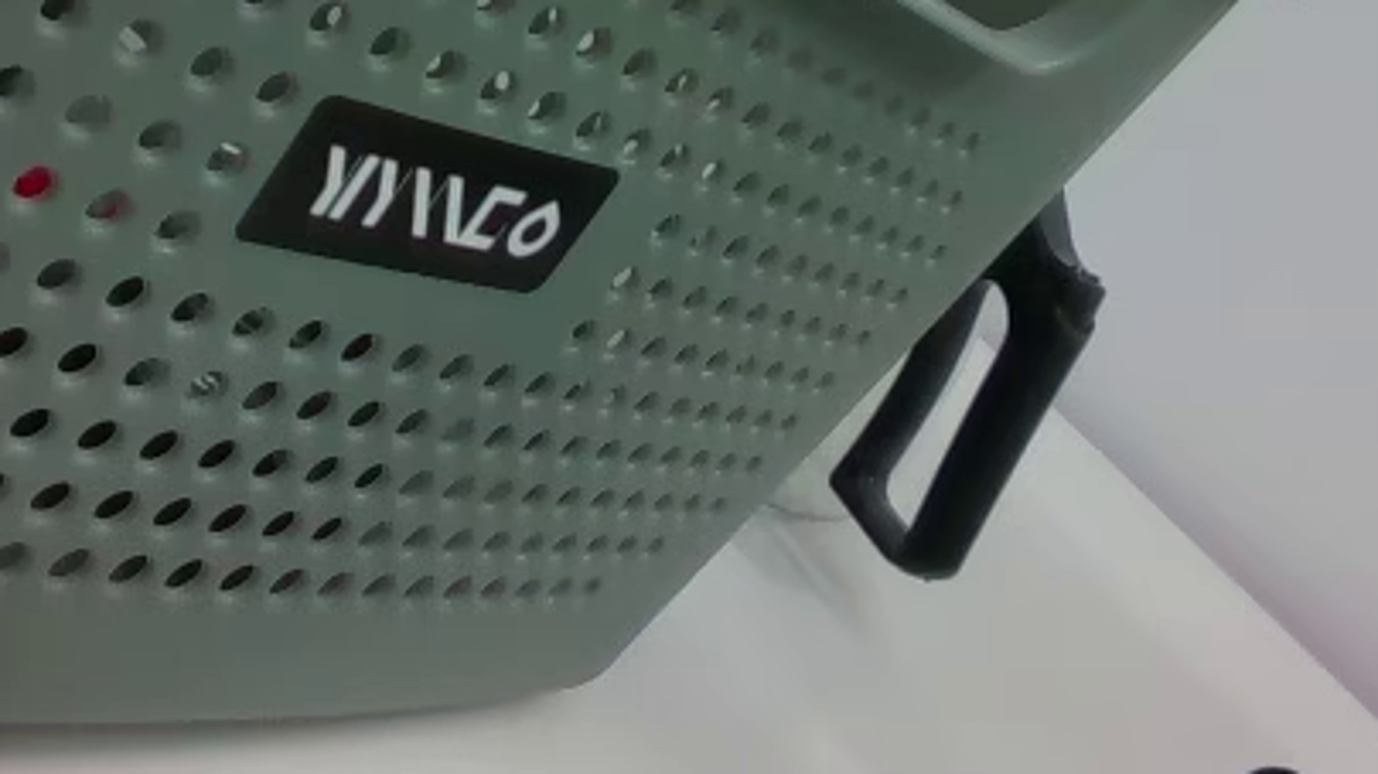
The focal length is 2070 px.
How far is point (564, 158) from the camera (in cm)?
26.7
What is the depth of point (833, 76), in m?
0.293
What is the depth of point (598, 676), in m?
0.425
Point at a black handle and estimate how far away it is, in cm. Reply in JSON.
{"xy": [1042, 281], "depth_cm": 52.8}
